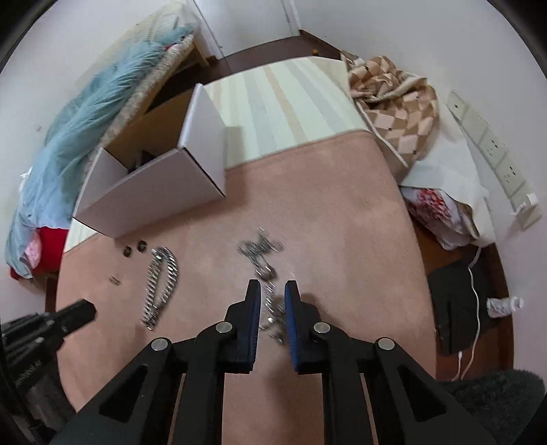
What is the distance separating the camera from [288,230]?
0.163 meters

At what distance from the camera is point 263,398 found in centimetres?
11.7

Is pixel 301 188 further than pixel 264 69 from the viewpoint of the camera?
No

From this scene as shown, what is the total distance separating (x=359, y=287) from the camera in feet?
0.434

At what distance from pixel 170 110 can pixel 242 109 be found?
100 mm

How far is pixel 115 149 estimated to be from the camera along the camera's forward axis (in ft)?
0.735

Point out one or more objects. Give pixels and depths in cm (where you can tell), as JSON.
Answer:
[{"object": "box", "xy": [154, 185], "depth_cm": 15.9}, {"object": "thin chain", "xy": [263, 260]}, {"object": "checked blanket", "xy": [393, 99], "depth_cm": 48.6}, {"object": "white bag", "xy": [444, 178], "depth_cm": 37.4}]

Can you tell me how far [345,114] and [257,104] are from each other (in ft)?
0.396

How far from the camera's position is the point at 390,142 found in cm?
47.6

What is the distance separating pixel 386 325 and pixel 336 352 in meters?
0.078

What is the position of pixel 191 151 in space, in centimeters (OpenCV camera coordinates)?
(-6.0, -6.0, 14.1)

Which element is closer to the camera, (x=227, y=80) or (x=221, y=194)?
(x=221, y=194)

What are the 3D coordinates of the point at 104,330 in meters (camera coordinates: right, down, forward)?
(-0.204, 0.118, 0.176)

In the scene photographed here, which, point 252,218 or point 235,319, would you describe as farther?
point 252,218

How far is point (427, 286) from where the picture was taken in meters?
0.118

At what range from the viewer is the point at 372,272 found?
133mm

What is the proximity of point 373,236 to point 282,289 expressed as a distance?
0.077m

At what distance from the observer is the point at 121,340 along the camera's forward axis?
165 mm
